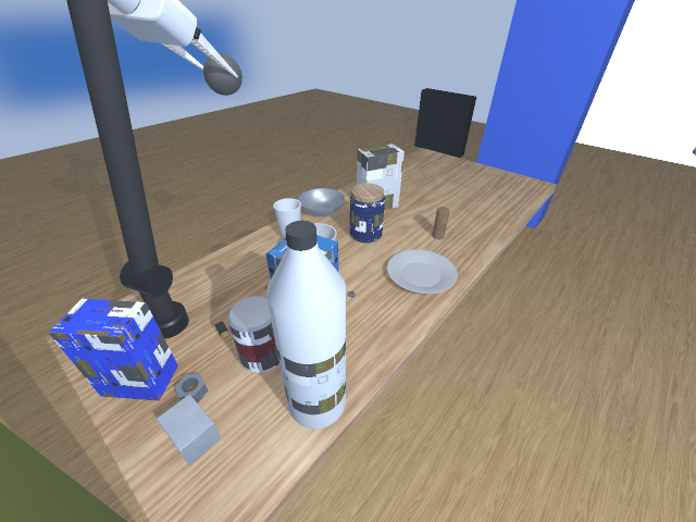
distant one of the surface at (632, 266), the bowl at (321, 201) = surface at (632, 266)
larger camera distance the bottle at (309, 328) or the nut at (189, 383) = nut
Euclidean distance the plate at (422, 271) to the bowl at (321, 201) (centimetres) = 39.9
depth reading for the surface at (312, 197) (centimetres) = 99.7
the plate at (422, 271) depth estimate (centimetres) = 75.7
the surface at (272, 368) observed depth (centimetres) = 55.5
